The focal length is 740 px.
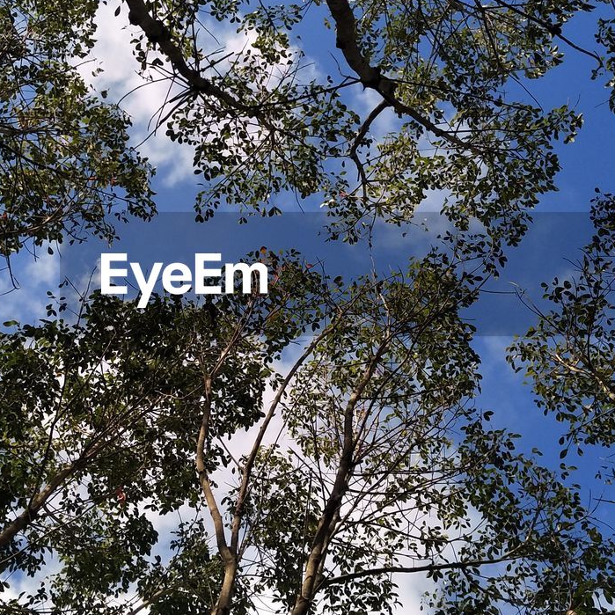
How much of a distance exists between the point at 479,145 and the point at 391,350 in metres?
3.60

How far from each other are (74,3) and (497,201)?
4.89m

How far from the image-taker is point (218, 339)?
9701 millimetres

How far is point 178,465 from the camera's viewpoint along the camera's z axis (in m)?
9.72

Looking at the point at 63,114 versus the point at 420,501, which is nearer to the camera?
the point at 63,114

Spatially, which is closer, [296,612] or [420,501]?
[296,612]

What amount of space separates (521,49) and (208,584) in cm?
686

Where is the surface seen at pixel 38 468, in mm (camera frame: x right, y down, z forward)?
(-3124, 1868, 8434)

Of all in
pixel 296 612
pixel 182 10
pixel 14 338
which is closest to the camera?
pixel 182 10

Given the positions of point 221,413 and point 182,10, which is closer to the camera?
point 182,10

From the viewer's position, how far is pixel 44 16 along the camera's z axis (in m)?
7.52

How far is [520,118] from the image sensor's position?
7179mm

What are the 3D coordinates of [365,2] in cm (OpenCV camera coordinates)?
(54, -290, 704)

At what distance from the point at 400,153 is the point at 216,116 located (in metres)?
2.42

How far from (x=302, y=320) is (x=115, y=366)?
2537mm

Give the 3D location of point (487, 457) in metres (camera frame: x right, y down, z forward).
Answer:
(2.15, 1.81, 9.38)

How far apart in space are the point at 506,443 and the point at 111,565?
5.05 meters

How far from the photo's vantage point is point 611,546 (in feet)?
29.5

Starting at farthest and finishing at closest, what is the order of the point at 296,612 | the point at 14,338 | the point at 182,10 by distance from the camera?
the point at 14,338, the point at 296,612, the point at 182,10

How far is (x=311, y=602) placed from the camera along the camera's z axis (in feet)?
24.5

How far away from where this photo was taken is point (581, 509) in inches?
366

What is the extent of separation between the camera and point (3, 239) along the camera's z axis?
7097 mm

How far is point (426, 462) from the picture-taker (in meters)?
9.52
